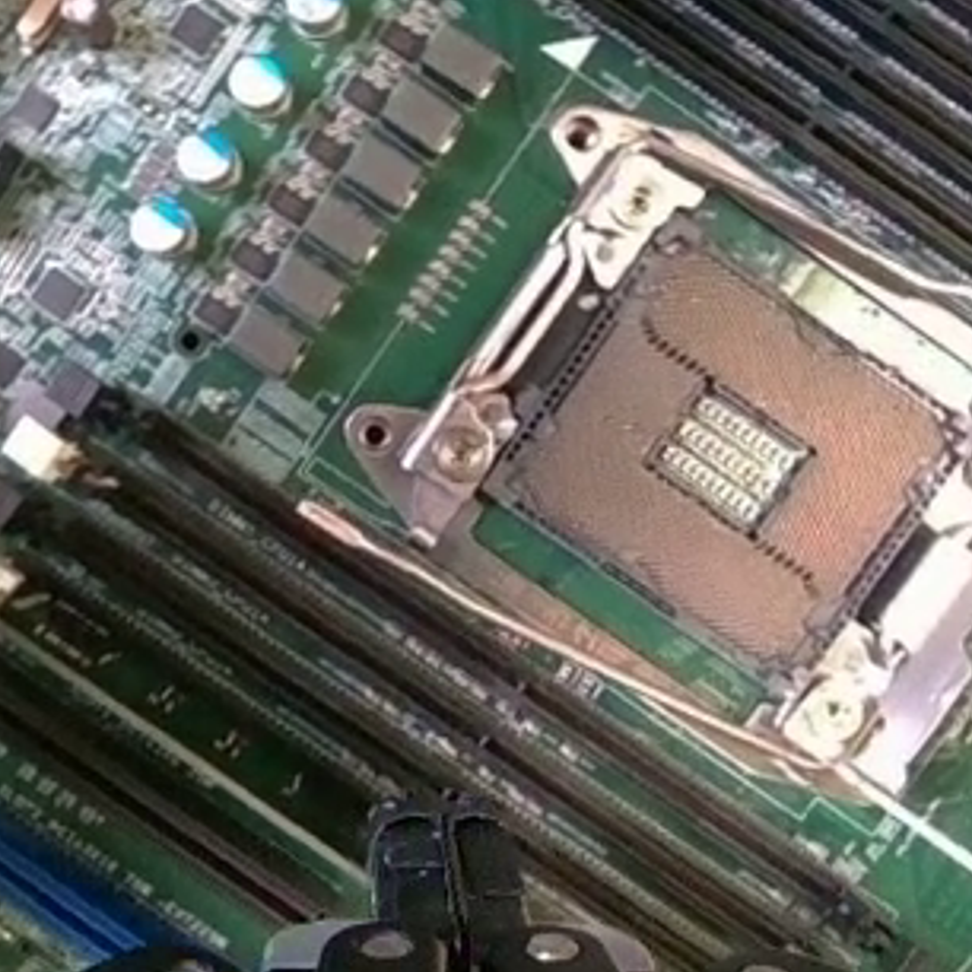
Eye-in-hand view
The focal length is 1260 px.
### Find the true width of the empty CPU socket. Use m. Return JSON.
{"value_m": 0.058}

